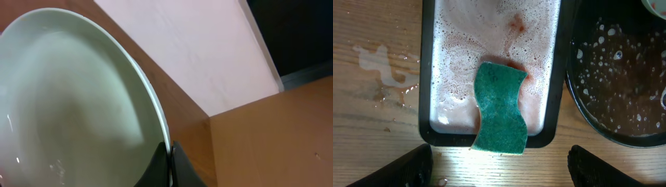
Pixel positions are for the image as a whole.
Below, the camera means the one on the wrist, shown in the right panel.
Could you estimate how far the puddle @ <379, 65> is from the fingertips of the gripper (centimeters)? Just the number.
22.3

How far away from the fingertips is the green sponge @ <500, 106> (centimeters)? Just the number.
13.3

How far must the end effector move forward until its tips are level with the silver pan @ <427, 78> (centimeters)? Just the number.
14.6

